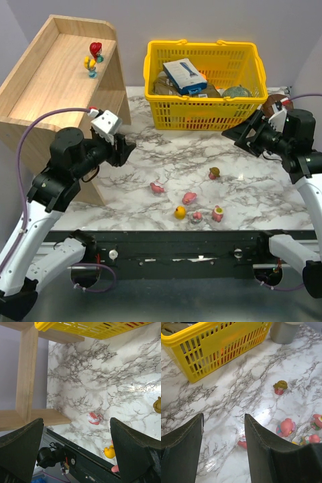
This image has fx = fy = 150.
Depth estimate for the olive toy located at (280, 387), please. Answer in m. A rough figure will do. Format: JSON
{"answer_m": 0.50}

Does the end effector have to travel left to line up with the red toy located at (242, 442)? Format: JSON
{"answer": false}

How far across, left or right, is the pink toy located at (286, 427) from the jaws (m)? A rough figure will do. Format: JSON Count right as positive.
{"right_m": 0.17}

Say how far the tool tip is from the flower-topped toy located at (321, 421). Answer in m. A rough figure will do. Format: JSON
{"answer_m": 0.40}

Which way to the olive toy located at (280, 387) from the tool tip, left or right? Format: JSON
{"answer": "right"}

